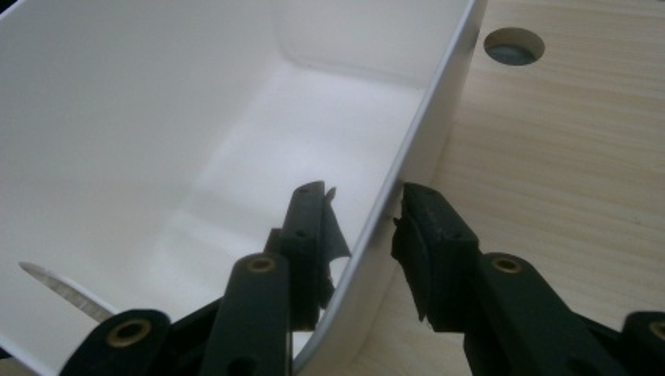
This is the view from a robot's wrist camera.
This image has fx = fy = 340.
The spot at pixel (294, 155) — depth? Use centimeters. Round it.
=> 26 cm
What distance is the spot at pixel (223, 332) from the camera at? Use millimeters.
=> 52 mm
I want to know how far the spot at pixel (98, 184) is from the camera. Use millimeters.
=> 227 mm
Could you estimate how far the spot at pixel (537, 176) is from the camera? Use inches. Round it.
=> 9 in
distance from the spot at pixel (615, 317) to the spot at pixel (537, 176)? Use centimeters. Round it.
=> 9 cm
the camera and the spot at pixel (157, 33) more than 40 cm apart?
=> No
